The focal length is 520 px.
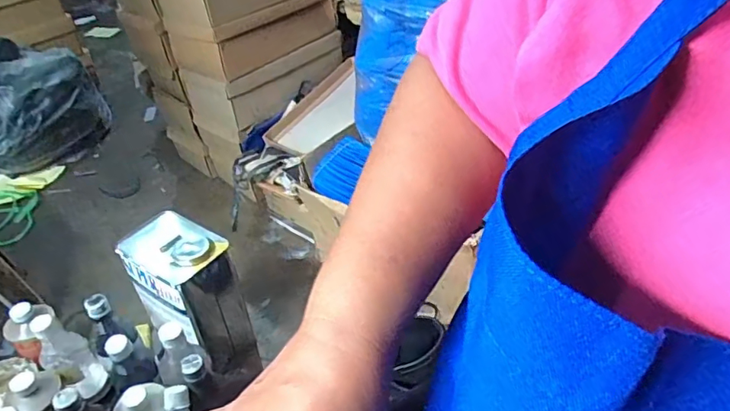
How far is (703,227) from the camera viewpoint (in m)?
0.146

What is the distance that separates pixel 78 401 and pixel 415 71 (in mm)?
590

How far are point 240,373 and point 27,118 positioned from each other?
907 millimetres

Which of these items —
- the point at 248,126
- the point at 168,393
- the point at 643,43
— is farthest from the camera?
the point at 248,126

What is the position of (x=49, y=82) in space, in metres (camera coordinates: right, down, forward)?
(-0.811, -0.314, 1.318)

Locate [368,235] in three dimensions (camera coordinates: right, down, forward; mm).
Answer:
(1, 17, 288)

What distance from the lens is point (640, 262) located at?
0.154m

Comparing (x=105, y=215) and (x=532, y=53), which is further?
(x=105, y=215)

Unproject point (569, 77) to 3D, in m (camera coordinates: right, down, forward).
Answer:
(0.073, -0.046, 0.192)

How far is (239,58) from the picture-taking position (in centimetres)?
101.3

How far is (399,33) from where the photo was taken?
0.794 metres

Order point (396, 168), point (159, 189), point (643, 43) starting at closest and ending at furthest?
point (643, 43) → point (396, 168) → point (159, 189)

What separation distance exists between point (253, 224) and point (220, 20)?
419 millimetres

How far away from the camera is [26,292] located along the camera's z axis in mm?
880

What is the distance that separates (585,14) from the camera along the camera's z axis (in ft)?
0.589

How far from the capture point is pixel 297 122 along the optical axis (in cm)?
113.4

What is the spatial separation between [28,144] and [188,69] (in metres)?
0.551

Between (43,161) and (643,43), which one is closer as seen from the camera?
(643,43)

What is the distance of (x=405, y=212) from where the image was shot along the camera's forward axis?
0.287 metres

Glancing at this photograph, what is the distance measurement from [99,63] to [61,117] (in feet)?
2.087

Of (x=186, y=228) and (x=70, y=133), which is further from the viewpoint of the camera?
(x=70, y=133)

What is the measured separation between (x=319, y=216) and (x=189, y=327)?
0.983 ft

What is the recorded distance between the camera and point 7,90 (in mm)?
1246
